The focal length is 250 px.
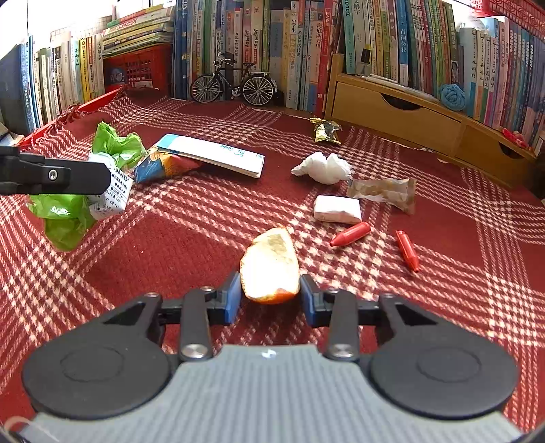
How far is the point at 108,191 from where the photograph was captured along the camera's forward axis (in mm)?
132

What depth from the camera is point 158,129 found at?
1.194 ft

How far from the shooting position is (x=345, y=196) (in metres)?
0.249

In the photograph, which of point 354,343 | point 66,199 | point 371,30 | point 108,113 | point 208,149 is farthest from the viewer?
point 108,113

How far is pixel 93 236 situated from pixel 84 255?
0.075ft

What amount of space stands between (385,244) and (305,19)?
16.53 inches

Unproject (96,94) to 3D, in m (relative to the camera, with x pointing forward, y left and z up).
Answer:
(0.496, 0.456, 0.322)

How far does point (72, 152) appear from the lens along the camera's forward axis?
31.4cm

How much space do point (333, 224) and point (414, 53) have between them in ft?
1.301

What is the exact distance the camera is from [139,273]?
17.0cm

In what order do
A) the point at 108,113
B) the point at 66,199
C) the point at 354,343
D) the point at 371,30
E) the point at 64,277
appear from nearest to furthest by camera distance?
the point at 354,343
the point at 66,199
the point at 64,277
the point at 371,30
the point at 108,113

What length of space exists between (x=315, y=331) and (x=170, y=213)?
0.519 feet

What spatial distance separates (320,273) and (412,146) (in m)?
0.318

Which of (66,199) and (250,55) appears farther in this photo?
(250,55)

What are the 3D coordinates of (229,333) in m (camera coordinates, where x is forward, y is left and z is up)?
(0.145, 0.025, -0.073)

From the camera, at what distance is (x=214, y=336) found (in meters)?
0.143

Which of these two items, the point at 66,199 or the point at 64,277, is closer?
the point at 66,199

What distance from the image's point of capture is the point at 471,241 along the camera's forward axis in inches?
8.22

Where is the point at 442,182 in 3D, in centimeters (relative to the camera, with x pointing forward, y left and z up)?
(29.1, -24.0, 4.8)

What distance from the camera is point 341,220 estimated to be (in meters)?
0.216

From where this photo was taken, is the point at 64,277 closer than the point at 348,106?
Yes

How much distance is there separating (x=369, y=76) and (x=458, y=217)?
28.6 centimetres

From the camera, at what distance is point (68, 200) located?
12.7 centimetres
